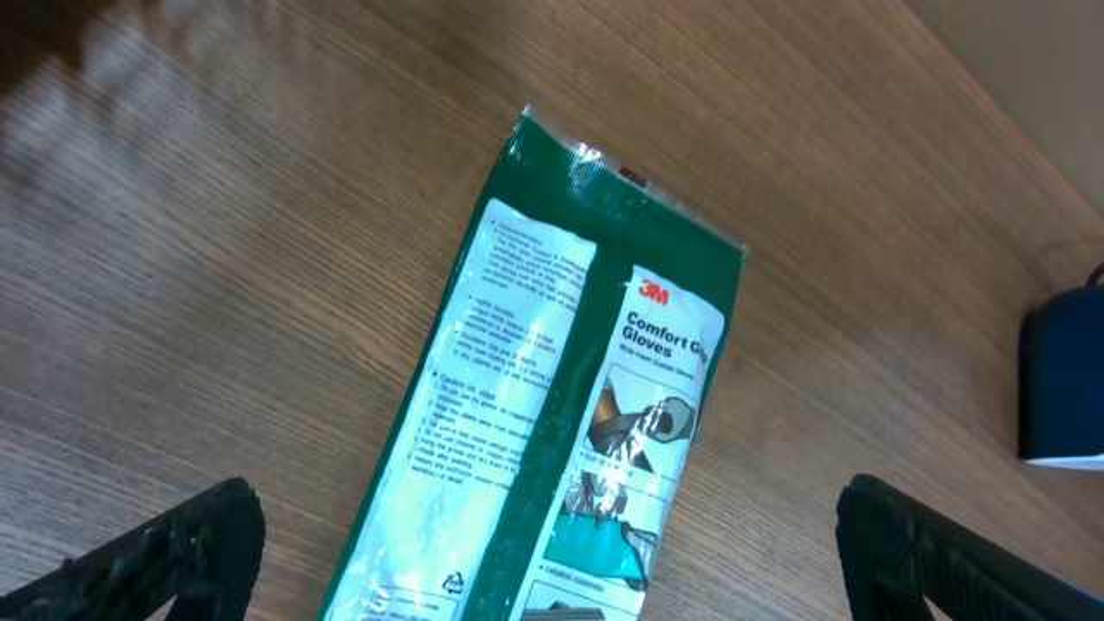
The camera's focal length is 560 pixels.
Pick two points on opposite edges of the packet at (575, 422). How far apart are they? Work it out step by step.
Actual size ≈ 12.5 cm
Edges: (419, 362), (683, 464)
Size in pixels = √((683 - 419)² + (464 - 362)²) = 283 px
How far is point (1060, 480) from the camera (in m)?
0.382
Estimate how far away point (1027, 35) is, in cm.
36.6
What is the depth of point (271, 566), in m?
0.201
